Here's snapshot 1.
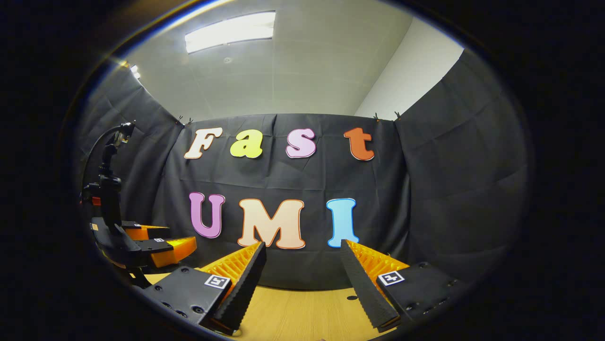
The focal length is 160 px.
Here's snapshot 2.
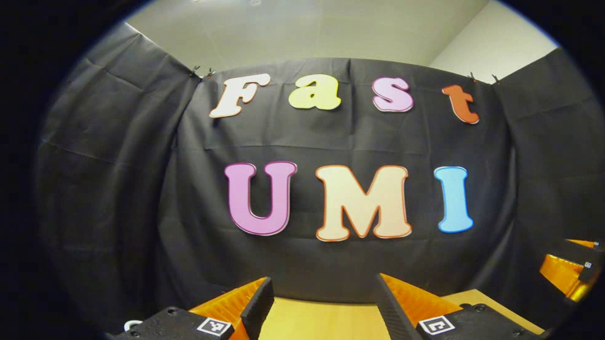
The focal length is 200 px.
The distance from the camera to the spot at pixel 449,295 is 0.46 m.
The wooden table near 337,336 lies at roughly 0.36 m from the camera.
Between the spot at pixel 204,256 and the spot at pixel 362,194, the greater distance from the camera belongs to the spot at pixel 204,256.
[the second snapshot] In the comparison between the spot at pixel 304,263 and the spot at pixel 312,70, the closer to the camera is the spot at pixel 304,263.
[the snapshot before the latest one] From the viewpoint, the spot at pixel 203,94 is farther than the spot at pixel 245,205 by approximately 0.94 m.
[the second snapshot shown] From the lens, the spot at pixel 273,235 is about 0.67 m away.
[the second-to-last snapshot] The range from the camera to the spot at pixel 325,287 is 0.59 m.
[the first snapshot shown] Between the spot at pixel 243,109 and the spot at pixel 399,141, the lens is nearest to the spot at pixel 399,141.
